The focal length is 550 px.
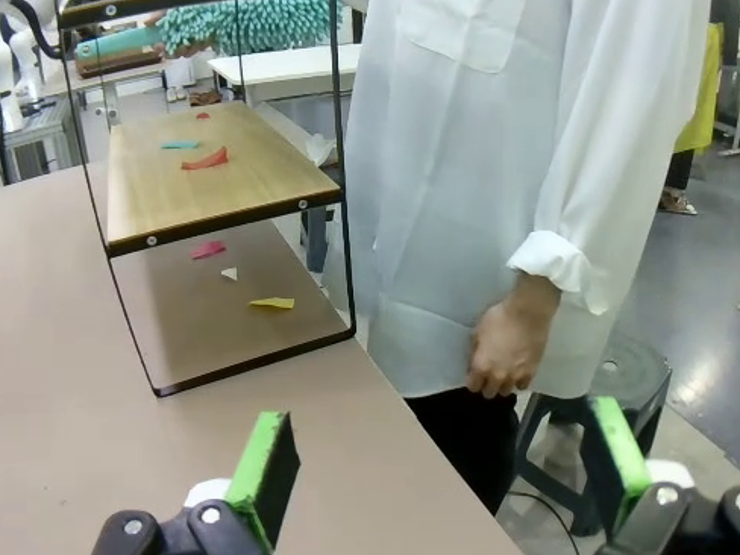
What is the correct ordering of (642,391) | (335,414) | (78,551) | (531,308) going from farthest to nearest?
(642,391) → (531,308) → (335,414) → (78,551)

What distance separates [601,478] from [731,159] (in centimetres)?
429.1

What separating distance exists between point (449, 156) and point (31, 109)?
2.661m

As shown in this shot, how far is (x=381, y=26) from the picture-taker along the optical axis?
0.601m

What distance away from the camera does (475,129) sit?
0.547m

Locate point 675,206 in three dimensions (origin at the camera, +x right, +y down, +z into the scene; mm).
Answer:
(1661, -381, 2640)

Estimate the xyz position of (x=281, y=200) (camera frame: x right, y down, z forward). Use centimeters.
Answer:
(-7.5, -6.4, 45.2)

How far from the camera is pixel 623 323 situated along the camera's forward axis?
1865mm

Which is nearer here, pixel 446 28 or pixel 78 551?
pixel 78 551

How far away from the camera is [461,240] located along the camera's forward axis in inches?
23.86

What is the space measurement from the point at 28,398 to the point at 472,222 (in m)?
0.514

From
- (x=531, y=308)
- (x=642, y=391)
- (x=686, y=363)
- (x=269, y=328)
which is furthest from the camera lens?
(x=686, y=363)

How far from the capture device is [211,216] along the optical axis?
43.2 cm

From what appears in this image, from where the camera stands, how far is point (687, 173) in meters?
2.683

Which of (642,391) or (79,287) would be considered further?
(642,391)

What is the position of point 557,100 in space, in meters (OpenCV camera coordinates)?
(0.185, -0.177, 0.504)

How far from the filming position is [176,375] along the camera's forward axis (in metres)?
0.509

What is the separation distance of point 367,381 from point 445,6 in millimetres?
389

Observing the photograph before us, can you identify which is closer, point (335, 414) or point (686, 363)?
point (335, 414)

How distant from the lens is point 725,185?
2.930 metres

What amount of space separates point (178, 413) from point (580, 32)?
0.511m

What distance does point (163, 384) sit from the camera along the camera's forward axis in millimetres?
498

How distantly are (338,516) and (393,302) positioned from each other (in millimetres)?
342
